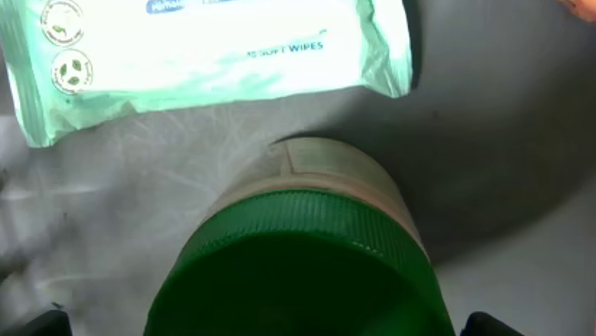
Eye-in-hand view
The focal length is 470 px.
Operator: I'm wondering how far the surface at <397, 148> is from the surface at <292, 207>.
Robot: 8.2 cm
Operator: Which is nearer to us in this shot, the surface at <292, 207> or the surface at <444, 161>?
Robot: the surface at <292, 207>
Operator: the camera and the surface at <162, 100> less than 30 cm apart? Reply YES or NO.
Robot: YES
Operator: From where this photo was taken, how far away is the surface at <397, 148>?
Robot: 16.8 cm
